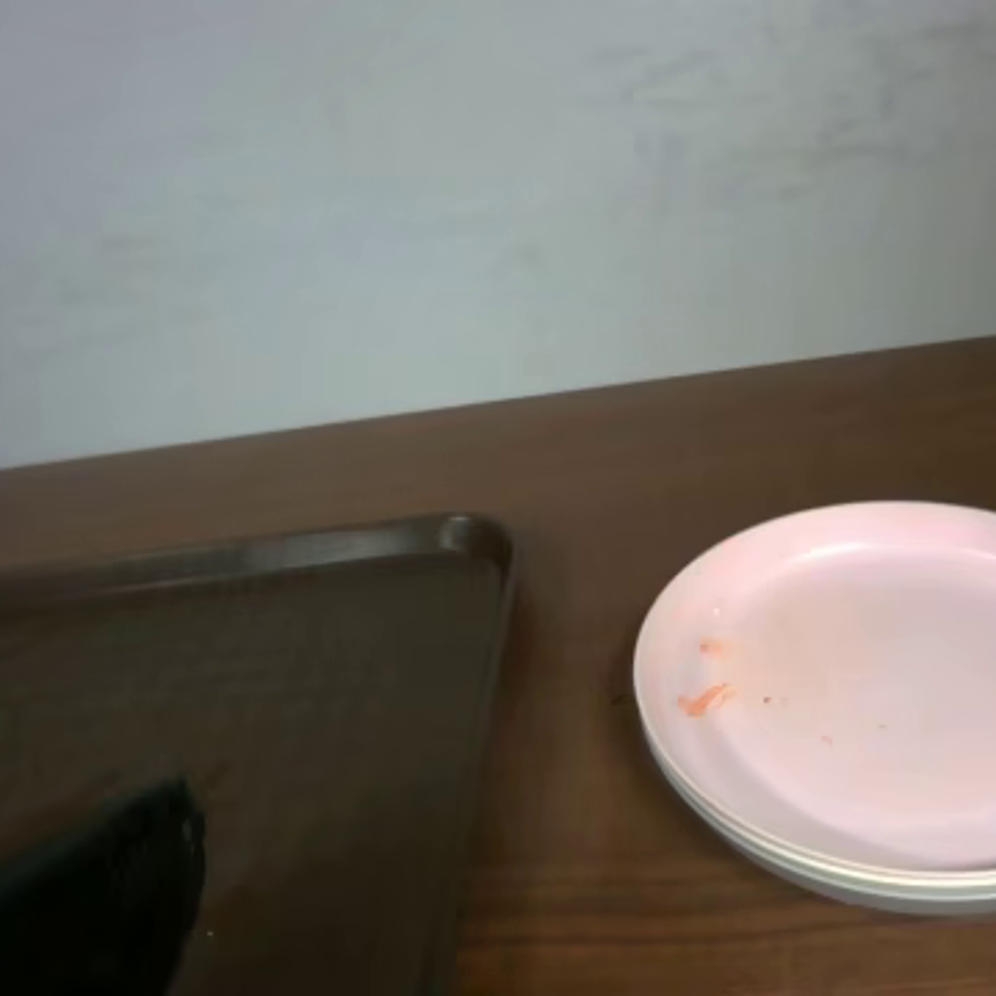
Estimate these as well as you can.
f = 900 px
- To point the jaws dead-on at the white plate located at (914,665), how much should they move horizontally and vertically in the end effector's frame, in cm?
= 10.8 to the right, 12.8 down
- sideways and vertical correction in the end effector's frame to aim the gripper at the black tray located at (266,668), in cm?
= 16.3 to the left, 16.7 down
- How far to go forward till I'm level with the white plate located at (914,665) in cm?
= 21.1
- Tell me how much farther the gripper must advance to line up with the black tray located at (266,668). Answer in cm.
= 26.1
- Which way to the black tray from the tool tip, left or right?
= left
